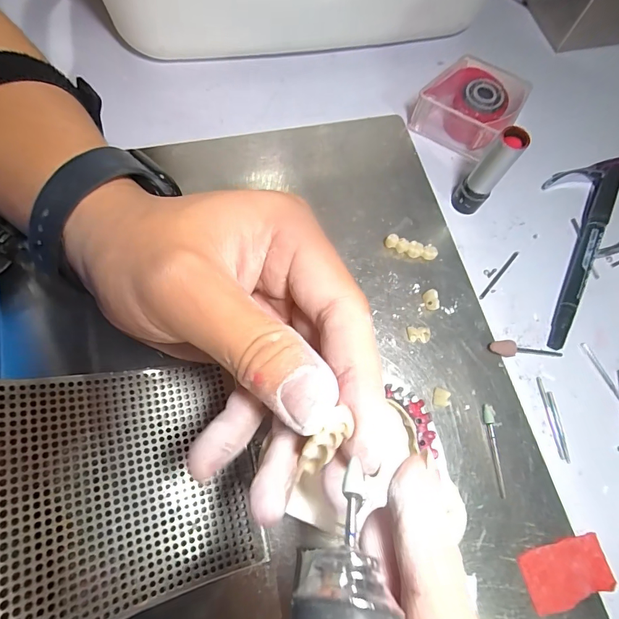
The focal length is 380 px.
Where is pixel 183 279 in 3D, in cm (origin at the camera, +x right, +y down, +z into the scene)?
(-3.7, -0.9, 11.2)

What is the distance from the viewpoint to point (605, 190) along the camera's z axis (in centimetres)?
25.5

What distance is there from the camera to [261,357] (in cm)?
11.3

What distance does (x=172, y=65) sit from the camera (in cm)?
28.0

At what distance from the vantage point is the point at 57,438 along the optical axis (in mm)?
158

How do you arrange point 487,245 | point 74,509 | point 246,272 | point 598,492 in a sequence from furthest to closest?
point 487,245 > point 598,492 > point 74,509 > point 246,272

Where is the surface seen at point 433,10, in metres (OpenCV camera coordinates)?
(0.090, -0.216, 0.275)

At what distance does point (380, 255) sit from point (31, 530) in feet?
0.696

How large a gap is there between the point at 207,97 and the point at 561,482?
33.0 centimetres

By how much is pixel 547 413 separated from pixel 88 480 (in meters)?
0.233

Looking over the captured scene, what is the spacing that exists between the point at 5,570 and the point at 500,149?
28.6 cm

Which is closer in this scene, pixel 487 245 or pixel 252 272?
pixel 252 272

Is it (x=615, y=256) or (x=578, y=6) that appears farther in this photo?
(x=578, y=6)

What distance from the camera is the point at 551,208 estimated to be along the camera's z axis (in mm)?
262

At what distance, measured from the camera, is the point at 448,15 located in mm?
283

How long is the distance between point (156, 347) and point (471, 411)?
0.551ft

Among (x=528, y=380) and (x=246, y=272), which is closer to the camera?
(x=246, y=272)

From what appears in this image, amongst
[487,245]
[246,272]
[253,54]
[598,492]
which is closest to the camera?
[246,272]

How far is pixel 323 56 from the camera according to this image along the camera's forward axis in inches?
11.67

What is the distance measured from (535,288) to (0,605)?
292mm

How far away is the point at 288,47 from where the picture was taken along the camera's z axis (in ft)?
0.925

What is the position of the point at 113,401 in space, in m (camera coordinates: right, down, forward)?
(-0.091, 0.043, 0.177)

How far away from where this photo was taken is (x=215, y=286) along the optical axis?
0.116 m
